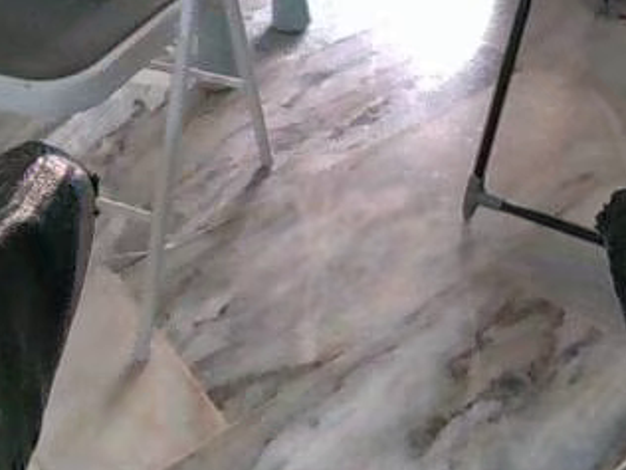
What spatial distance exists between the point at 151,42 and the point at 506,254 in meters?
0.575

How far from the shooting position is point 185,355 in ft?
3.332

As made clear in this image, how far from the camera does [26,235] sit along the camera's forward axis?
7.8cm

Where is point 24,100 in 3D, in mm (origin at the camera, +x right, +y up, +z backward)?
(-286, 133, -775)

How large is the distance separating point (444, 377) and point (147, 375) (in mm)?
361

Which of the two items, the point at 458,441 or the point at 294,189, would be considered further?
the point at 294,189

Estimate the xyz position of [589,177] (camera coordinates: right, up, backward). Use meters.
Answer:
(0.425, 0.089, -1.248)

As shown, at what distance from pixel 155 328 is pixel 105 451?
0.579 feet

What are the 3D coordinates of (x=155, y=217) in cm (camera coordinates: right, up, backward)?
(-18.9, 2.1, -96.0)

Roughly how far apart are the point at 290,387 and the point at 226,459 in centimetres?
11.6

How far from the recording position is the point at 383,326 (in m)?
1.046

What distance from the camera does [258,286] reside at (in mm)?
1094

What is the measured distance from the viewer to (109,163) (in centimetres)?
128.3

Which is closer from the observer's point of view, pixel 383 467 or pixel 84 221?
pixel 84 221

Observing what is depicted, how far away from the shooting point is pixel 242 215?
3.919 feet

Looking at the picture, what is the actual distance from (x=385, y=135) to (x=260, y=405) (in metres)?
0.543

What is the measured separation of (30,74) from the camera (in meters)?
0.768

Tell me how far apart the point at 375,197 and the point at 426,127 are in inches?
7.56

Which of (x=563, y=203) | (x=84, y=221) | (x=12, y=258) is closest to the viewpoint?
(x=12, y=258)

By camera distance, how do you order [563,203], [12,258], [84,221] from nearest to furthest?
[12,258], [84,221], [563,203]

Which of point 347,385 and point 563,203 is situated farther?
point 563,203

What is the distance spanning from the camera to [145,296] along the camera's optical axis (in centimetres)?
99.0

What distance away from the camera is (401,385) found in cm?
98.4
